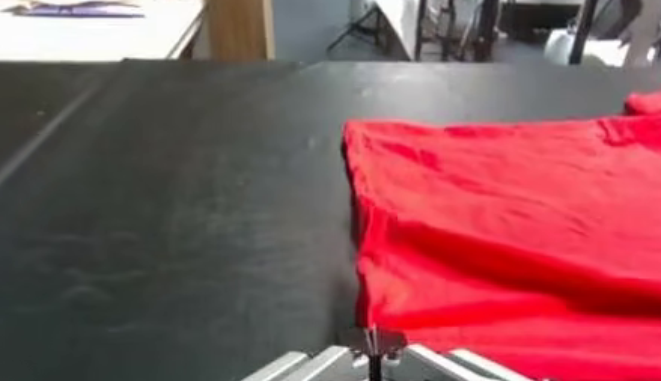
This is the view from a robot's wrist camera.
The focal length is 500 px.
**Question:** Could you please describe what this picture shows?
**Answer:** A red garment lies on a black surface in front of a gripper, with a white table and other equipment in the background.

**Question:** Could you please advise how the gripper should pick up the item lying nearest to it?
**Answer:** Pinch its edge and lift gently.

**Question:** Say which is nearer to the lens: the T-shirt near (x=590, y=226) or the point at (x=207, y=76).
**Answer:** T-shirt near (x=590, y=226)

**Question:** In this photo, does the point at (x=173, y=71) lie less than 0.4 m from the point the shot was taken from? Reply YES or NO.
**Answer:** NO

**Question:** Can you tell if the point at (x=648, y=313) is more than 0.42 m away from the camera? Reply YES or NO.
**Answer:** NO

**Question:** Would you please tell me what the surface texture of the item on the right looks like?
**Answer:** Wrinkled, with soft folds.

